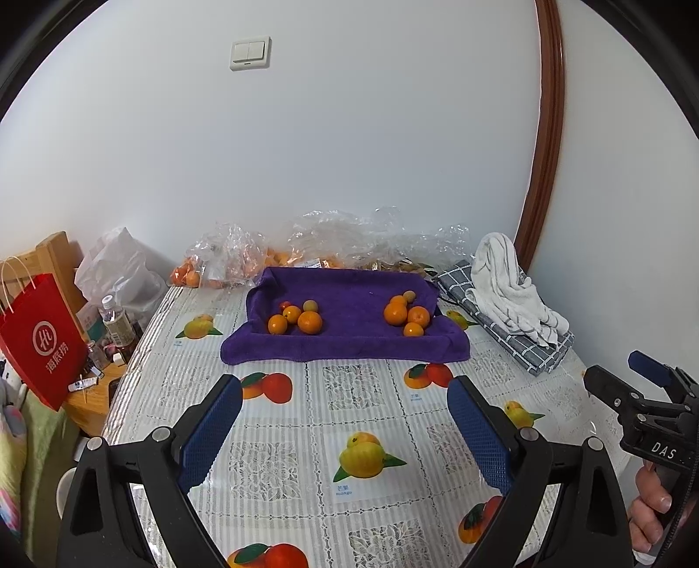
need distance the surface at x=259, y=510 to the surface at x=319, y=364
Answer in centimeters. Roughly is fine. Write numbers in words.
twenty-three centimetres
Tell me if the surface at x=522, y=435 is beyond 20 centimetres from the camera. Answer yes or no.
no
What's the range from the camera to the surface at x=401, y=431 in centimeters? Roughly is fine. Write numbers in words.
thirty-one centimetres
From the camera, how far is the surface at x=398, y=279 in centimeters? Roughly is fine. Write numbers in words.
fifty-seven centimetres
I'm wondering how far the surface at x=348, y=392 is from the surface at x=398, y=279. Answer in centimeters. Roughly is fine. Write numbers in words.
thirty centimetres
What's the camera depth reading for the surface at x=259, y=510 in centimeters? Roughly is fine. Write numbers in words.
twenty-one centimetres
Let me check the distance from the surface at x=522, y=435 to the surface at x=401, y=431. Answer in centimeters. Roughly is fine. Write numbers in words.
twenty-seven centimetres
